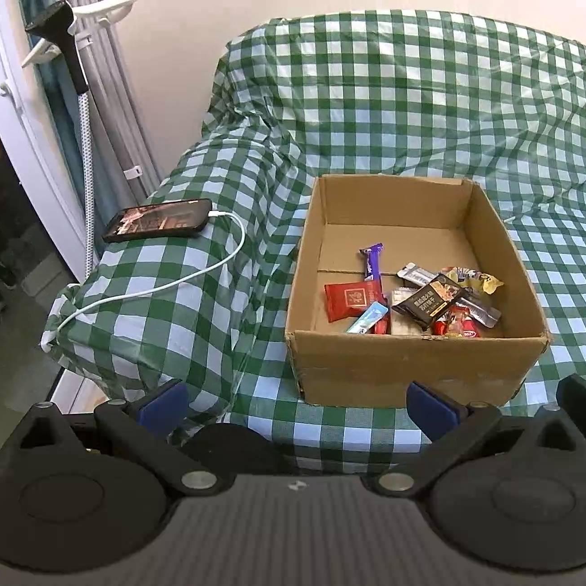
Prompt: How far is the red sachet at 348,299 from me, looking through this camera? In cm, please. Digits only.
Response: 44.9

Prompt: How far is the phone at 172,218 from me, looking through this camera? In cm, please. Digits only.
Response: 42.9

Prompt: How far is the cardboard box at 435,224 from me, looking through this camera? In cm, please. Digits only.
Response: 56.9

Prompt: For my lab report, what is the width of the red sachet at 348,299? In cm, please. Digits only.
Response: 4.7

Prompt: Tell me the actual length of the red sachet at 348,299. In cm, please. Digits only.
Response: 7.8

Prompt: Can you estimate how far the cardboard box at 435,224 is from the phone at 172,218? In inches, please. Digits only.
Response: 17.6

